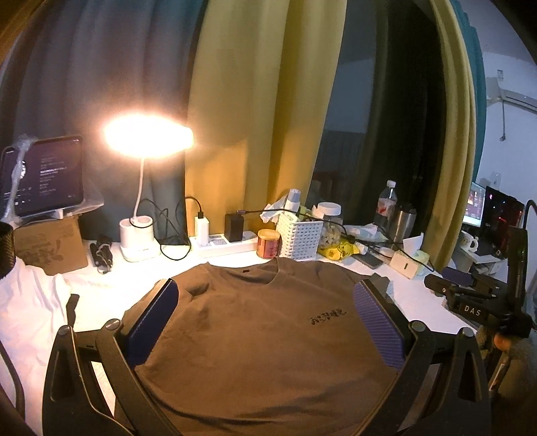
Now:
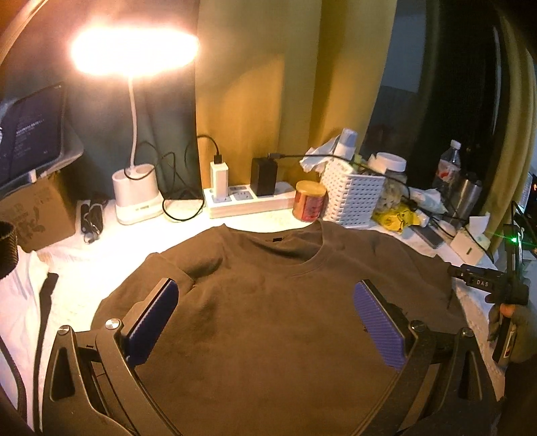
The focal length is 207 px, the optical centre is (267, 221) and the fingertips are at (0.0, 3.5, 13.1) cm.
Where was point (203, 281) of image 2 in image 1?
[197, 297]
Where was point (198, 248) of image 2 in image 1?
[192, 276]
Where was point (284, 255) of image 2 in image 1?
[252, 281]
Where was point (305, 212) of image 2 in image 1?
[266, 252]
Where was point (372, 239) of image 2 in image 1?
[316, 266]
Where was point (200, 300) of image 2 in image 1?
[196, 308]
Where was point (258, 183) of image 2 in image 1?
[230, 232]
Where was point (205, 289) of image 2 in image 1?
[200, 302]
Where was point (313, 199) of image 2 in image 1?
[271, 242]
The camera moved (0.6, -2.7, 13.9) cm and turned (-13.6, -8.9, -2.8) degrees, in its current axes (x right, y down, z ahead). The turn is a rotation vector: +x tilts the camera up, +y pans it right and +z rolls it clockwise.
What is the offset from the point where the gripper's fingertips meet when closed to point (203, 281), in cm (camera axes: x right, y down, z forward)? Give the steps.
Match in image 1: (197, 297)
Lens distortion: too large to triangulate
Depth ≈ 23.7 cm
Right of the camera ≈ -7.8 cm
Down from the camera ≈ 7.3 cm
From the fingertips = (right, down, depth) - fingertips = (-7.8, 7.3, 23.7) - (0.0, 3.5, 13.1) = (-7.8, 3.8, 10.6) cm
Would the fingertips close on that exact spot? no
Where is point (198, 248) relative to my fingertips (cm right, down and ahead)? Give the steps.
Match in image 1: (192, 276)
Lens distortion: too large to triangulate
Depth ≈ 27.5 cm
Right of the camera ≈ -9.6 cm
Down from the camera ≈ 3.7 cm
From the fingertips = (right, down, depth) - fingertips = (-9.6, 3.7, 27.5) - (0.0, 3.5, 13.1) = (-9.6, 0.2, 14.4) cm
Would the fingertips close on that exact spot? no
